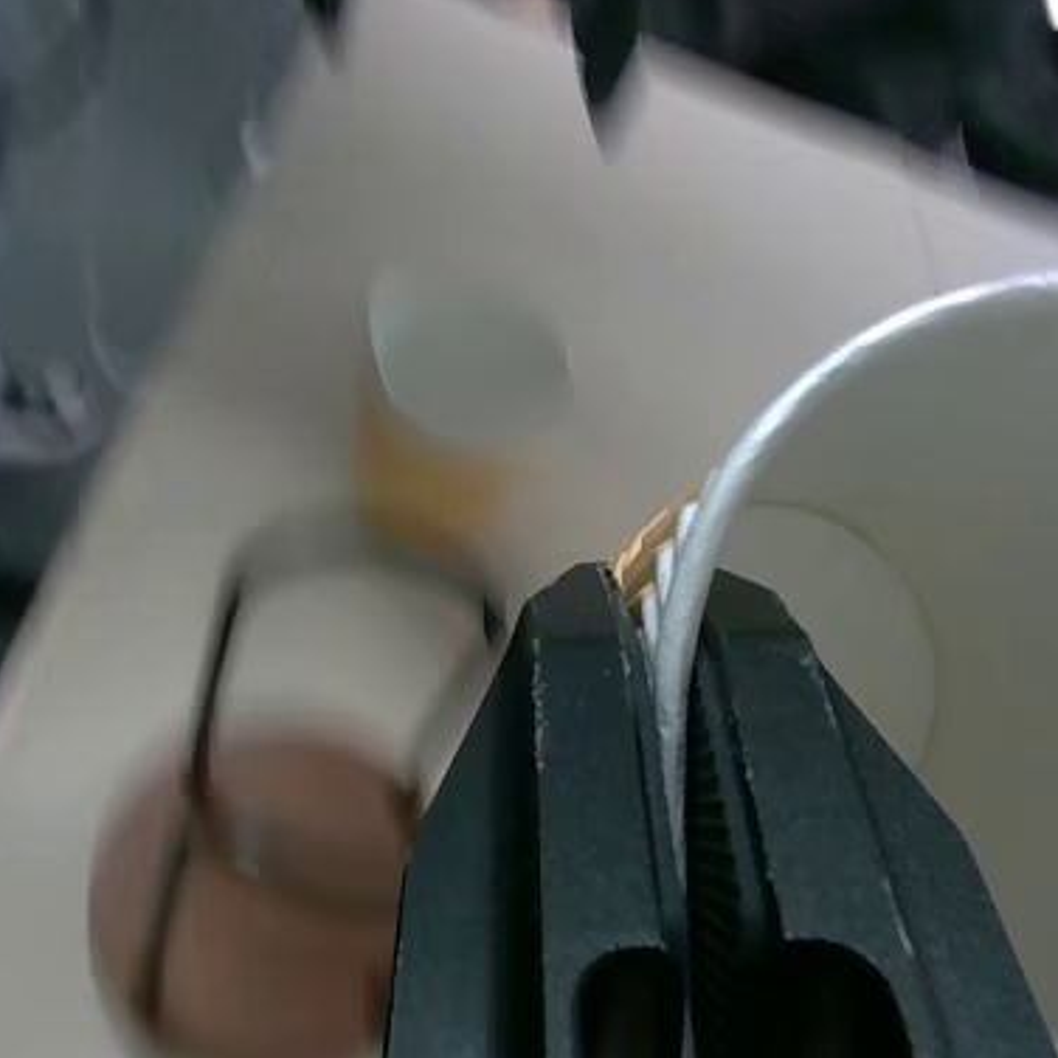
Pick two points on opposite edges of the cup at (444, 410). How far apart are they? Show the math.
Real size ≈ 6.5 cm
Endpoints: (360, 403), (556, 421)
Apparent size = √((556 - 360)² + (421 - 403)²) = 197 px
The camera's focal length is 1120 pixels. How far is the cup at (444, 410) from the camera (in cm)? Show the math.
Distance from the camera = focal length · real size / apparent size = 1120 · 6.5 / 197 = 37.0 cm
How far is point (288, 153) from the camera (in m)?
0.540
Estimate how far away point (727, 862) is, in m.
0.063
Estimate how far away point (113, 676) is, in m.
0.345
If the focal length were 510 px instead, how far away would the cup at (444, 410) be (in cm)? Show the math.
Distance from the camera = focal length · real size / apparent size = 510 · 6.5 / 197 = 16.8 cm
